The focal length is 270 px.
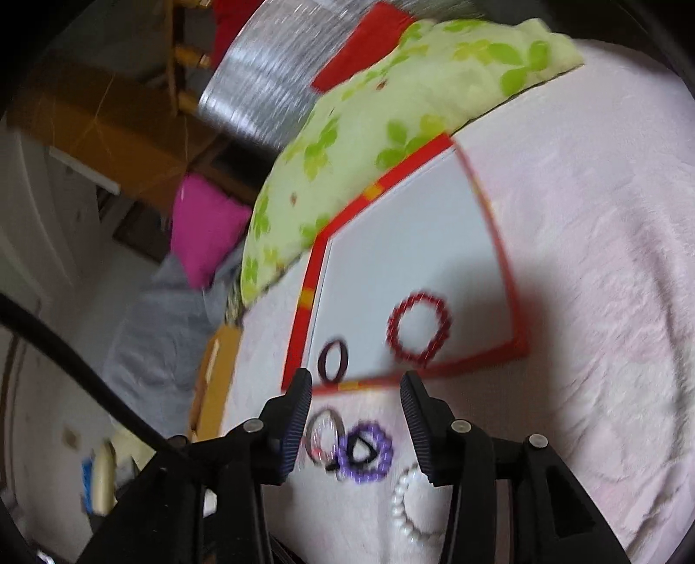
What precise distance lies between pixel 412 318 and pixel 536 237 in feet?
0.409

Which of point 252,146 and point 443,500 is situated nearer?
point 443,500

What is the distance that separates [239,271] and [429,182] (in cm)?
72.9

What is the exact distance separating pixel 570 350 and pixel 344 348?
8.46 inches

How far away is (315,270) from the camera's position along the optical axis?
1.329 feet

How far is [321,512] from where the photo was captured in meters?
0.210

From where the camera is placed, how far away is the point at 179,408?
698 mm

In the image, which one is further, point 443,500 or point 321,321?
point 321,321

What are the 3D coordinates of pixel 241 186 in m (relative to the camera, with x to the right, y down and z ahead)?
(-0.445, -0.479, 0.927)

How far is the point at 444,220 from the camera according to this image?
243 millimetres

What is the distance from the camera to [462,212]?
0.228m

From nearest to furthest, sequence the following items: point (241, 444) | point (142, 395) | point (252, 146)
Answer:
point (241, 444)
point (142, 395)
point (252, 146)

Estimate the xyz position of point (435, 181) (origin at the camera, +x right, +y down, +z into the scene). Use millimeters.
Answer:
(98, -146, 278)

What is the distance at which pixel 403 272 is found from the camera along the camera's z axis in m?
0.261

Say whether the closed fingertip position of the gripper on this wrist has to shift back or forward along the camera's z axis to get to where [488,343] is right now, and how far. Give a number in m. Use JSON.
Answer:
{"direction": "forward", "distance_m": 0.034}

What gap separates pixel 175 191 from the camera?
35.31 inches

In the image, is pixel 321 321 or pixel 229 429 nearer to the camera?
pixel 321 321

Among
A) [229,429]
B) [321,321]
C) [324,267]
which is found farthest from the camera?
[229,429]

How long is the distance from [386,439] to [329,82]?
959 millimetres

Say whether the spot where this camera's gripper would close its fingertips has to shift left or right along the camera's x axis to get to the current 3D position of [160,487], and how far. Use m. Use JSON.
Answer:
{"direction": "left", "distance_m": 0.055}

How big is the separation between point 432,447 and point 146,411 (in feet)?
3.389

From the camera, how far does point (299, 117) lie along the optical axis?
2.692 feet

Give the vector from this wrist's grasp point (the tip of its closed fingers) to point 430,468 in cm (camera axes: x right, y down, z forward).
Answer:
(2.3, 1.3, -6.1)

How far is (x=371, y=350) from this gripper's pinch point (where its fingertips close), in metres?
0.124

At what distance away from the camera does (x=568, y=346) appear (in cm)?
11.9

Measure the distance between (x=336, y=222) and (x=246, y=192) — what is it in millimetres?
730

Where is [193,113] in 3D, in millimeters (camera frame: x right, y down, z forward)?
(-721, -871, 807)
